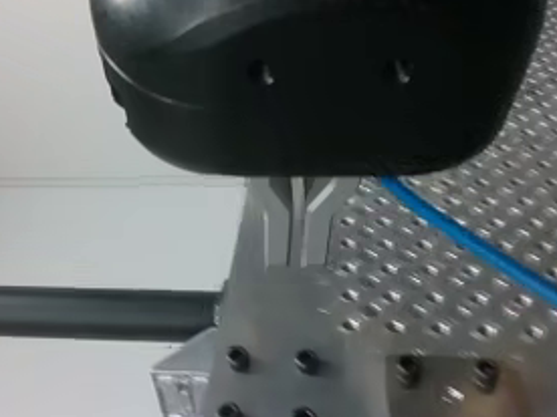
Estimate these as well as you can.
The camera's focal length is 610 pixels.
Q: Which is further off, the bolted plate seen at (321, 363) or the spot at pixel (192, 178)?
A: The spot at pixel (192, 178)
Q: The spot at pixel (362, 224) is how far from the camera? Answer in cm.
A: 34.8 cm
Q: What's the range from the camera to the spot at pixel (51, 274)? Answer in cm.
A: 134.1 cm
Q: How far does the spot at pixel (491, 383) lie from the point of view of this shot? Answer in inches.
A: 9.9 in
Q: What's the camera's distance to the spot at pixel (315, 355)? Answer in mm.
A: 267 mm
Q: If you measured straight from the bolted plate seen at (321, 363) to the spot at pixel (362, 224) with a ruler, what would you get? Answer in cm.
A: 10.3 cm
